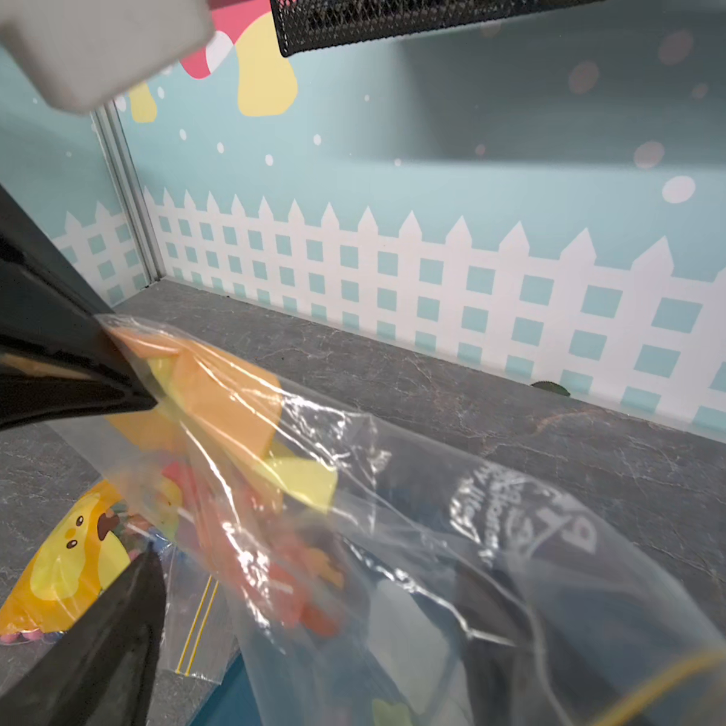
Query: What distance is the ziploc bag seen at (x=101, y=533) from the robot's fingertips?
Result: 29.2 cm
